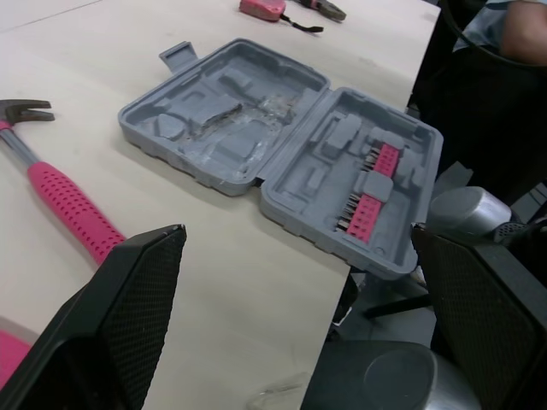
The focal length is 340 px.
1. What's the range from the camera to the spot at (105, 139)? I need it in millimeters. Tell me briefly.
About 264 millimetres.
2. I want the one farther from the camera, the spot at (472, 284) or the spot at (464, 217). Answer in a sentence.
The spot at (464, 217) lies farther out.
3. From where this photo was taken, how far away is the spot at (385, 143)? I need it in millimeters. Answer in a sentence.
The depth is 313 millimetres.
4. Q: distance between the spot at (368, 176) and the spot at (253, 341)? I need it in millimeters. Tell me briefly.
approx 161 millimetres
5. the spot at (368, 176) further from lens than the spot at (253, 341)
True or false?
True.
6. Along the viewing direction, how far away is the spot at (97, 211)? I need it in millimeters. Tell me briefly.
About 208 millimetres from the camera.
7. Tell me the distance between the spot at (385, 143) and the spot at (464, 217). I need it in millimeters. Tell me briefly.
150 millimetres
